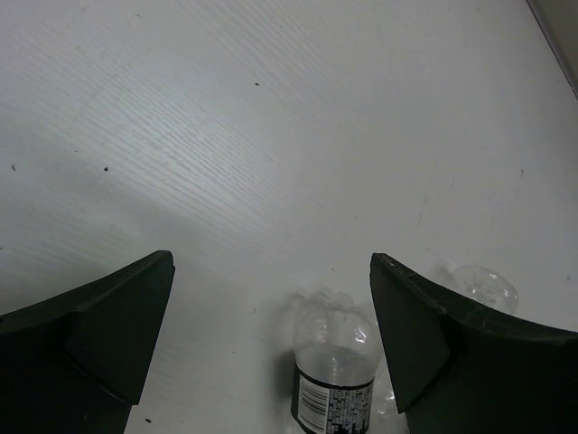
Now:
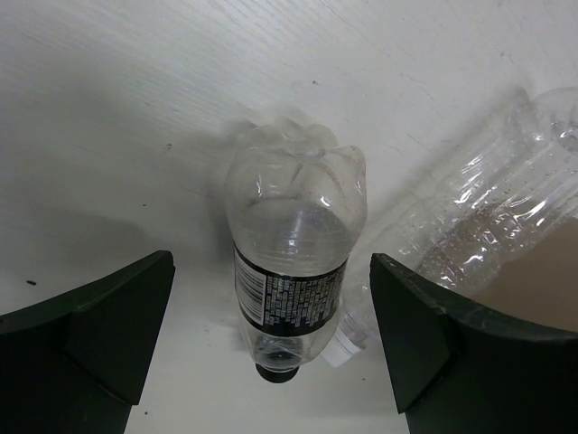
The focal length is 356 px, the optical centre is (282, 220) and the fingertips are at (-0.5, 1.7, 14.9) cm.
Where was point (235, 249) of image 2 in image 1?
[300, 375]
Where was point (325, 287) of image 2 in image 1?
[366, 396]
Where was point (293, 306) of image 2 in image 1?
[347, 412]
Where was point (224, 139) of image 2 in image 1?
[284, 305]
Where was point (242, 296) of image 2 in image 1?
[304, 413]
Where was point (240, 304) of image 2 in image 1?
[301, 423]
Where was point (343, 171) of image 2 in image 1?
[363, 318]
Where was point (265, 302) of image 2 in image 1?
[328, 412]
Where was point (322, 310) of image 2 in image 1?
[364, 418]
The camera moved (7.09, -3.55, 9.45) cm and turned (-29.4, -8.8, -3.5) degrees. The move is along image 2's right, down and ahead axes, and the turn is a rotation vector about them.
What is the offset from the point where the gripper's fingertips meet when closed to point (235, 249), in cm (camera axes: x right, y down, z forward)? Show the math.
Same point in image 1: (300, 375)
Lens distortion: small
Corrected for the turn = (300, 375) rotated by (29.4, 8.8, 3.5) degrees = (350, 186)
Parallax in x = 350 − 235 = 115 px
Pixels from centre = 350 − 282 = 68 px
Depth = (focal length × move right − pixels from centre × move ahead) / parallax = (356 × 7.09 − 68 × 9.45) / 115 = (2524.04 − 642.6) / 115 = 1881.44 / 115 = 16.4 cm
Right of the camera = (x − centre x) × depth / focal length = (235 − 282) × 16.4 / 356 = -2.2 cm
Down from the camera = (y − centre y) × depth / focal length = (249 − 220) × 16.4 / 356 = 1.3 cm
From the fingertips = (right, down, depth) − fingertips = (-2.2, 1.3, 16.4) − (-0.5, 1.7, 14.9) = (-1.7, -0.4, 1.5) cm
Between the fingers? maybe
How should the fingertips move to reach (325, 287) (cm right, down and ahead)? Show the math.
Same point in image 1: (366, 396)
Lens distortion: small
Corrected for the turn = (366, 396) rotated by (29.4, 8.8, 3.5) degrees = (410, 210)
Parallax in x = 410 − 325 = 85 px
Pixels from centre = 410 − 282 = 128 px
Depth = (focal length × move right − pixels from centre × move ahead) / parallax = (356 × 7.09 − 128 × 9.45) / 85 = (2524.04 − 1209.6) / 85 = 1314.44 / 85 = 15.5 cm
Right of the camera = (x − centre x) × depth / focal length = (325 − 282) × 15.5 / 356 = 1.9 cm
Down from the camera = (y − centre y) × depth / focal length = (287 − 220) × 15.5 / 356 = 2.9 cm
From the fingertips = (right, down, depth) − fingertips = (1.9, 2.9, 15.5) − (-0.5, 1.7, 14.9) = (2.4, 1.2, 0.6) cm
Between the fingers? maybe
